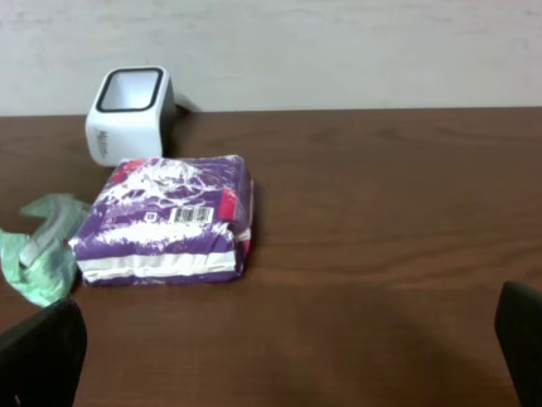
Input: Give the along-axis distance from the fingertip plane to the barcode at (187, 213).
A) 34 cm
B) 20 cm
Output: B
Input: Forward gap along the gripper's axis between gripper tips and the purple packet?
A) 10 cm
B) 19 cm
C) 5 cm
D) 35 cm
Output: B
